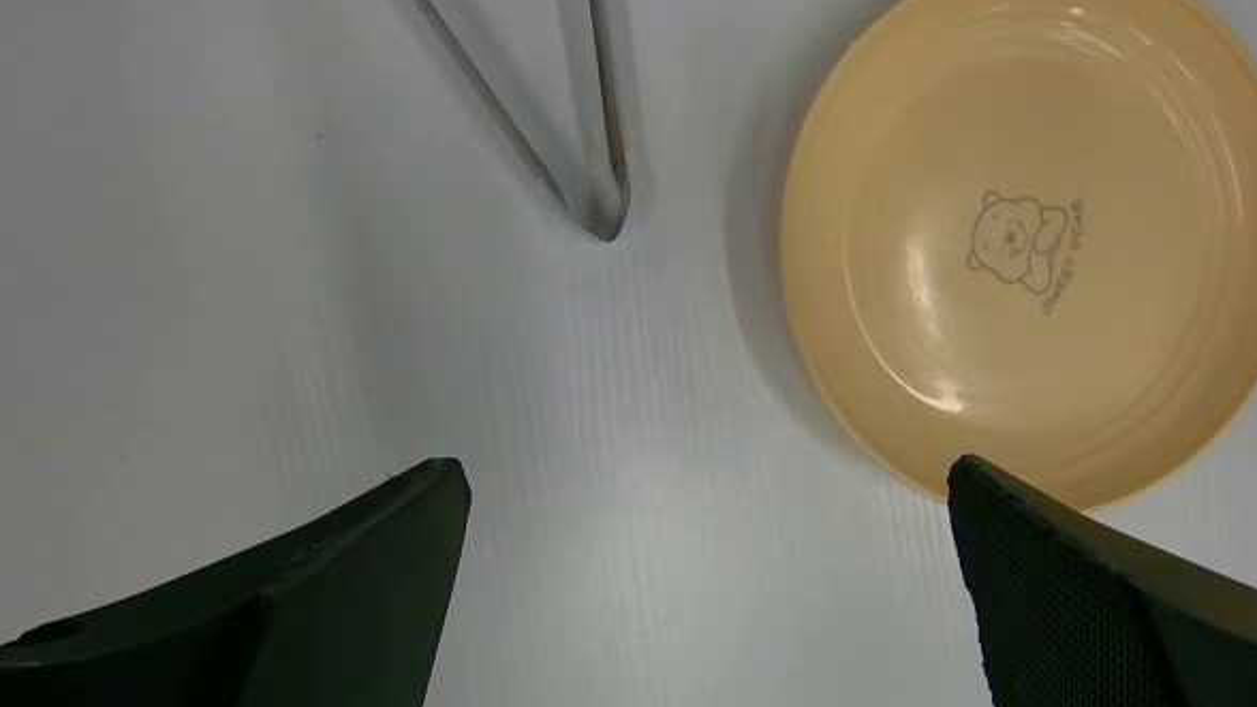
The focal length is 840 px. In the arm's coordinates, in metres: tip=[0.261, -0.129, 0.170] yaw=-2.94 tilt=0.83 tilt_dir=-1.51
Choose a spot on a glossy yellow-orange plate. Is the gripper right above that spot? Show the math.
Glossy yellow-orange plate: pixel (1042, 231)
Spot straight below the gripper: (640, 400)
Error right in the picture: about 0.152 m
Error up in the picture: about 0.062 m
Picture right, in the arm's axes = (cos(yaw), sin(yaw)) = (cos(-2.94), sin(-2.94)) = (-0.980, -0.200)
Picture up, in the arm's axes = (-sin(yaw), cos(yaw)) = (0.200, -0.980)
Move = error right * picture right + error up * picture up = 0.152 * (-0.980, -0.200) + 0.062 * (0.200, -0.980) = (-0.137, -0.091) m
Goal = tip + move = (0.261, -0.129) + (-0.137, -0.091) = (0.124, -0.220) m
Length of the move = sqrt((-0.137)^2 + (-0.091)^2) = 0.164 m
Lined up (within 0.02 m)? 0.164 >= 0.02, so no
